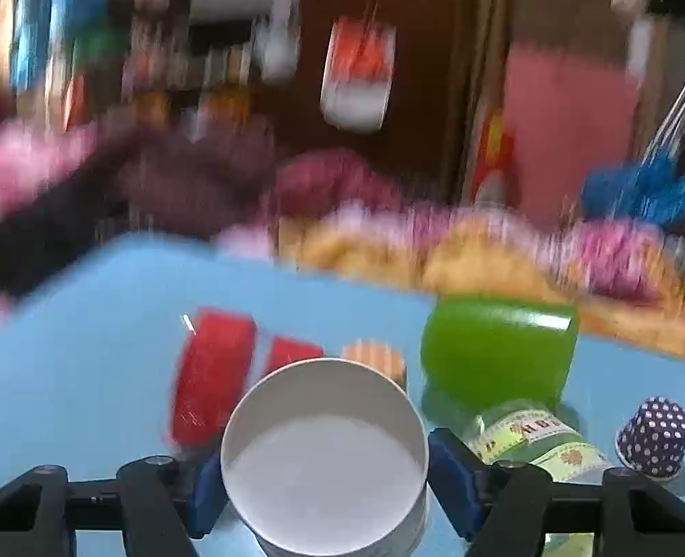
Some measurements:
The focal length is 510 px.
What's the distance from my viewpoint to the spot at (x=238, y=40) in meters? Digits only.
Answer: 2.86
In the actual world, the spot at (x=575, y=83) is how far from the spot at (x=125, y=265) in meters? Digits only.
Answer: 2.67
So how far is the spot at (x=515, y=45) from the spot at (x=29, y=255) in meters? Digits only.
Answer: 2.52
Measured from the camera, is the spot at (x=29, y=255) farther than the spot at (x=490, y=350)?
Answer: Yes.
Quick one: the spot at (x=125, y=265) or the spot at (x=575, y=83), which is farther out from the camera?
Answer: spot at (x=575, y=83)
